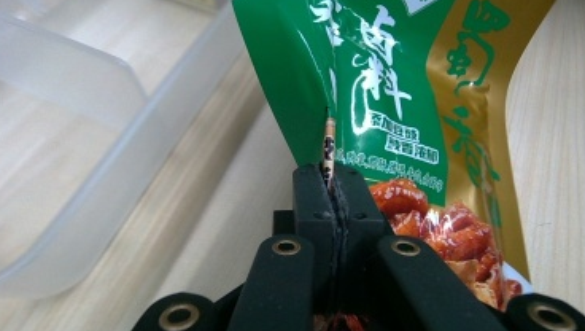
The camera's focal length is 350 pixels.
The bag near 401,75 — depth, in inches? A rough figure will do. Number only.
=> 6
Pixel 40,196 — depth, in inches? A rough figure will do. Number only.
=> 6
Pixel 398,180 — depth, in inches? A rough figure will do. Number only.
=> 5
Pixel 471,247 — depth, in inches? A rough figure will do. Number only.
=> 5
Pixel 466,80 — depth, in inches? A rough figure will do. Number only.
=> 6
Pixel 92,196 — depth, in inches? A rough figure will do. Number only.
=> 5
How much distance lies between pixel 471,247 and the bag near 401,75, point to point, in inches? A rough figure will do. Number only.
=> 3
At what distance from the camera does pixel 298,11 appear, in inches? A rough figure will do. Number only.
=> 4
